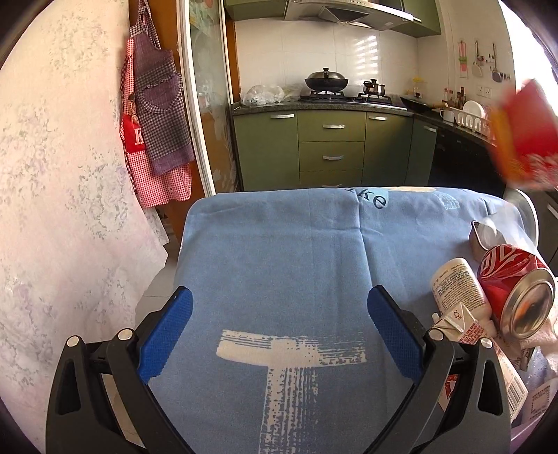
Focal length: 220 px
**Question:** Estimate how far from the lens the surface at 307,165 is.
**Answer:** approx. 1387 mm

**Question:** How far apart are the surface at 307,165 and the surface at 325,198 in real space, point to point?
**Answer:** approx. 1178 mm

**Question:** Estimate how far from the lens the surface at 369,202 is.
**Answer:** approx. 273 mm

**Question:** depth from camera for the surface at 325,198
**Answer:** approx. 286 mm

